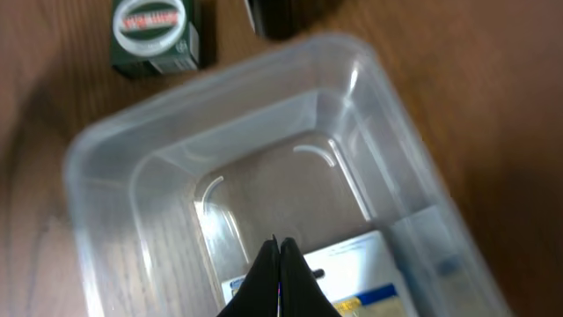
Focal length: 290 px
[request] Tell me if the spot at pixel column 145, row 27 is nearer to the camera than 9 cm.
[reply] No.
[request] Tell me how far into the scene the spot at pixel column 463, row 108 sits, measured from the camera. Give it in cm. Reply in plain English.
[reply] The spot at pixel column 463, row 108 lies at roughly 20 cm from the camera.
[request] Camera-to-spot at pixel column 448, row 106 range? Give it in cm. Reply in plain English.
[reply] From the viewpoint of this photo, the spot at pixel column 448, row 106 is 20 cm away.
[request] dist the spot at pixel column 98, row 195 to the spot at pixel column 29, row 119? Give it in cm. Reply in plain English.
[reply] The spot at pixel column 29, row 119 lies at a distance from the spot at pixel column 98, row 195 of about 9 cm.
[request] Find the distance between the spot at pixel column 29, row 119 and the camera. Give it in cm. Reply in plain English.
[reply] Looking through the camera, the spot at pixel column 29, row 119 is about 23 cm away.
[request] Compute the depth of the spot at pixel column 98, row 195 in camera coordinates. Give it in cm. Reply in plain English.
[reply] By my estimate, the spot at pixel column 98, row 195 is 21 cm from the camera.
